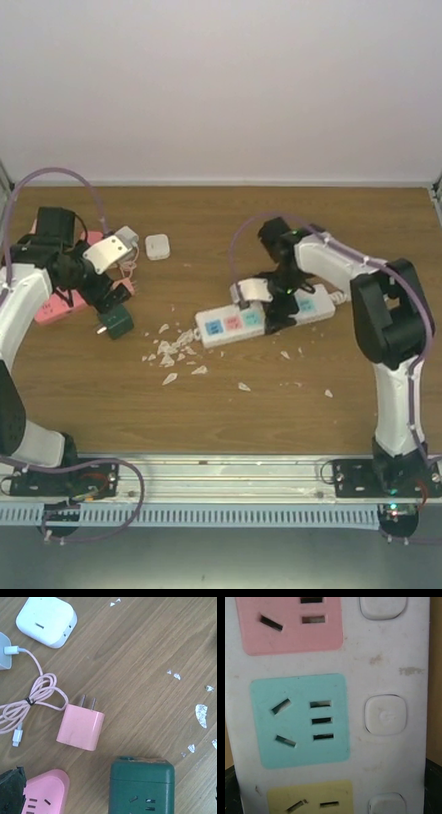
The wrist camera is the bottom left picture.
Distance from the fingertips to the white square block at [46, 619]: 23 centimeters.
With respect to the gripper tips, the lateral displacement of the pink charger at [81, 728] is 4 centimeters to the left.
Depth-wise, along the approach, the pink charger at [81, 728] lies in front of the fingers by 12 centimeters.
